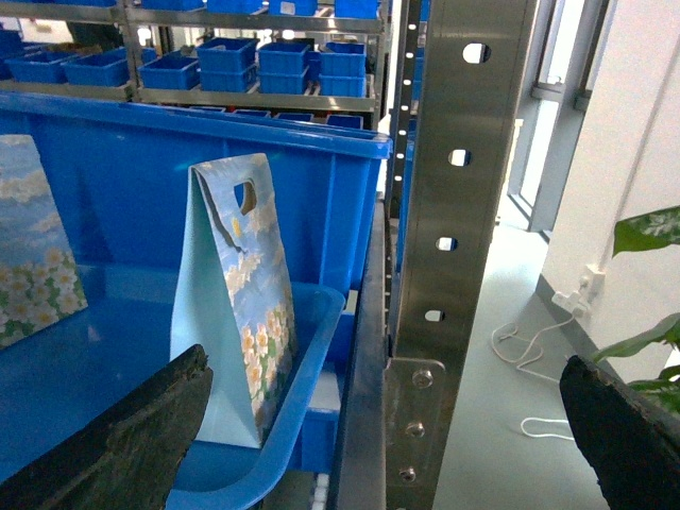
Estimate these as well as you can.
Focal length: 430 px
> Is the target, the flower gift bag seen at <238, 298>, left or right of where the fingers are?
left
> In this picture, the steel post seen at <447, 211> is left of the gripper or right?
right
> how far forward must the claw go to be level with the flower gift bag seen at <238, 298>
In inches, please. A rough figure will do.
4
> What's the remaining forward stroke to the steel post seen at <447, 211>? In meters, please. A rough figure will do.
0.14
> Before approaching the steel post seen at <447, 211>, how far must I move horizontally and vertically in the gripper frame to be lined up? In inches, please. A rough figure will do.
right by 2, down by 1
